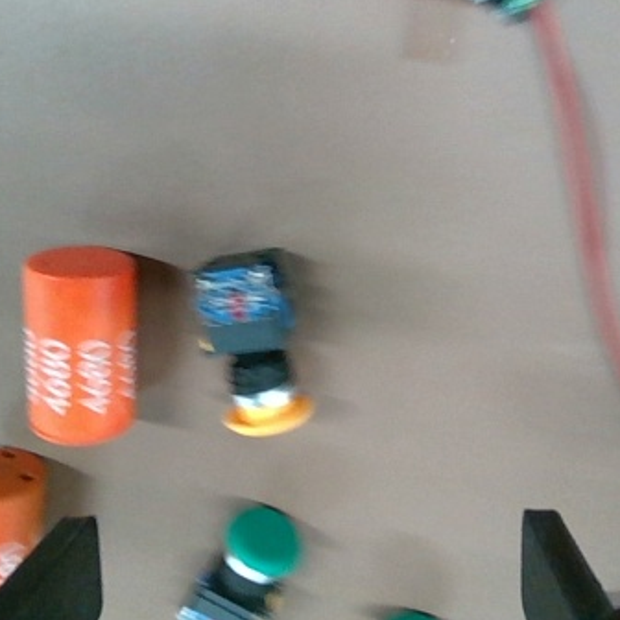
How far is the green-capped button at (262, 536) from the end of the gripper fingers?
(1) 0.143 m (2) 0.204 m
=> 2
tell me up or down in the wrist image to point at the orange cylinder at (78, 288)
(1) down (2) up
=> 2
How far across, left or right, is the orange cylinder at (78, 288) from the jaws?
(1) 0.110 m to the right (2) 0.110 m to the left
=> 2
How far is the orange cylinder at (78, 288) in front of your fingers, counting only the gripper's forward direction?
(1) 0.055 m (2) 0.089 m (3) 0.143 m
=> 3
